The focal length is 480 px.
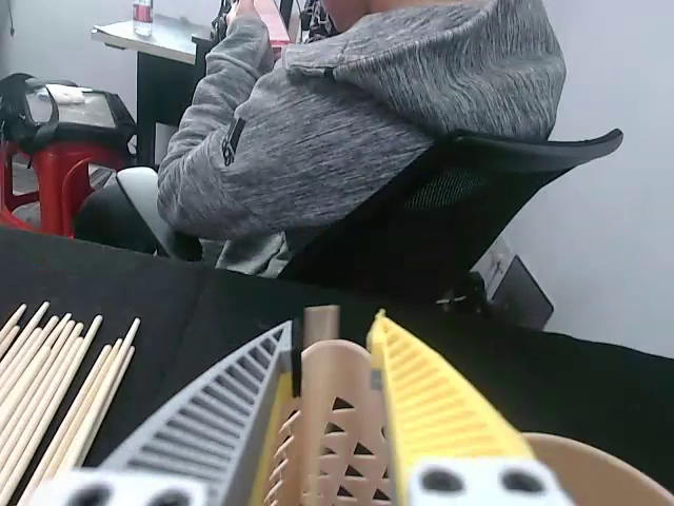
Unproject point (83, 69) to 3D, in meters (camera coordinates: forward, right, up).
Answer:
(1.842, -0.926, 0.681)

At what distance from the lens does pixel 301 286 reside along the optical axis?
1.585 feet

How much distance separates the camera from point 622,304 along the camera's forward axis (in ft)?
3.52

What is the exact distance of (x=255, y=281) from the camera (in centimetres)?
47.2

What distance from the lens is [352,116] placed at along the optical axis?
16.66 inches

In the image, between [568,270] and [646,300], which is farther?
[568,270]

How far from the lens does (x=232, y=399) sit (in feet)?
0.32

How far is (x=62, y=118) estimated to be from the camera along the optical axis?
1250 mm

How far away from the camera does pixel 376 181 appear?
0.45 m

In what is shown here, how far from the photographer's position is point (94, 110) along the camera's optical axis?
1.34m

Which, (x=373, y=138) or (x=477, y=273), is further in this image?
(x=477, y=273)

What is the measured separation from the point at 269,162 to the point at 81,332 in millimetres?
213

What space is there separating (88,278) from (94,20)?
5.628ft

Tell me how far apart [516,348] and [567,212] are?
3.170ft

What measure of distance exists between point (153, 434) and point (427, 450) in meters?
0.05

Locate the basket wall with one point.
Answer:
(340, 421)

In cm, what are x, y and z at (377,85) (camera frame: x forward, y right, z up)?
(39.9, 4.3, 13.4)

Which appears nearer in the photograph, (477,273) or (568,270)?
(568,270)
